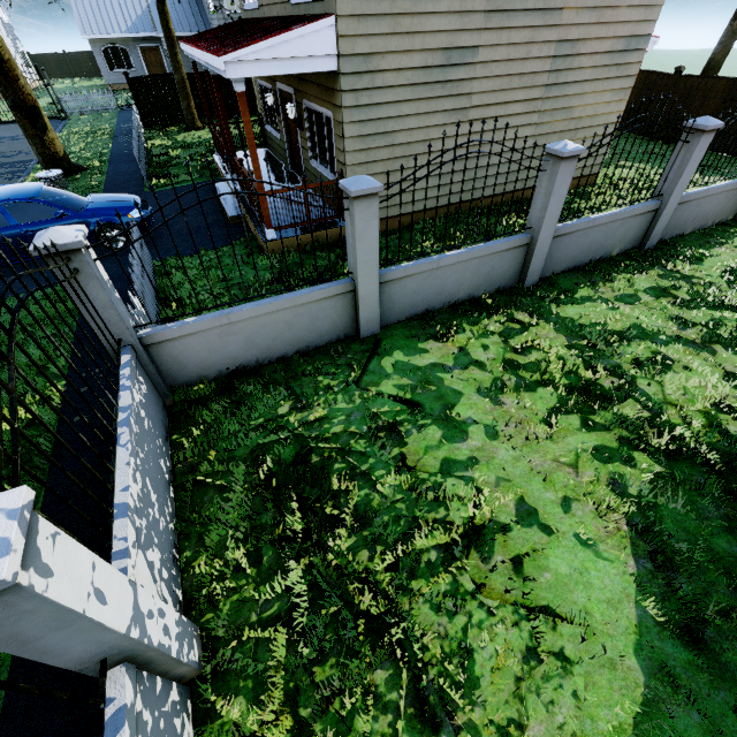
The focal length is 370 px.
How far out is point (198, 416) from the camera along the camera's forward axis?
5094 mm

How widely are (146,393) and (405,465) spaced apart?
3.30 metres

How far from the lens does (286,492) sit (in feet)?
13.1

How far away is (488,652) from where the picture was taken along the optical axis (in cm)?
307

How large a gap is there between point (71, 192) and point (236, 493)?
9.59m

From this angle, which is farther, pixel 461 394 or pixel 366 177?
pixel 461 394

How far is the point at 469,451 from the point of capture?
14.5 feet

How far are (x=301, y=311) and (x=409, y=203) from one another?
5065 millimetres

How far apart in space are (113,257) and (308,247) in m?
4.64

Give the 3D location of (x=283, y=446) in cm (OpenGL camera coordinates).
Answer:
(-107, -98, -464)

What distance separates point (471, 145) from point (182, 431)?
28.2ft

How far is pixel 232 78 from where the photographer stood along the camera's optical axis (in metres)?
6.17

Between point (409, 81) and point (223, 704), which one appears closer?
point (223, 704)

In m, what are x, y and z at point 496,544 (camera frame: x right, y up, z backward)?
(1.27, -1.74, -3.65)

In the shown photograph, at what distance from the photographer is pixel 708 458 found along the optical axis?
4203 mm

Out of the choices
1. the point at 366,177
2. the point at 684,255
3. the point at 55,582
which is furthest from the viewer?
the point at 684,255

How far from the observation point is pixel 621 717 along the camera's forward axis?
2.74 meters

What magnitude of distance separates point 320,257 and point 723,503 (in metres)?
7.53

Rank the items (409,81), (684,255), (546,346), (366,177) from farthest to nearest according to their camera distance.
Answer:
(684,255) > (409,81) > (546,346) > (366,177)

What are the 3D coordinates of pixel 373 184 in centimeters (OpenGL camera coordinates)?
(6, 225, -452)

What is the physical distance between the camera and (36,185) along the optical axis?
838 cm

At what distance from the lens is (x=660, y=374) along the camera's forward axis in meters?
5.16

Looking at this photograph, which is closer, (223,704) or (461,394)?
(223,704)
